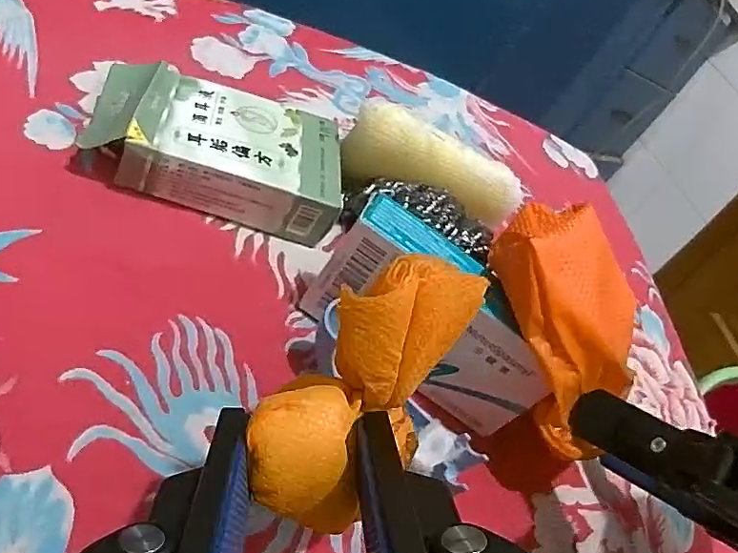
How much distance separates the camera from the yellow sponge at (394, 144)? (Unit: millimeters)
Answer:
237 millimeters
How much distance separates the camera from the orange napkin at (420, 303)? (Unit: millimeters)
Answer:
127 millimeters
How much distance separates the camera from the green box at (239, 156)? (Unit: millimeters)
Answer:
217 millimeters
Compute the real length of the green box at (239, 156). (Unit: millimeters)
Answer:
103 millimeters
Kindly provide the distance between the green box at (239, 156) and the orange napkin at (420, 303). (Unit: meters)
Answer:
0.115 meters
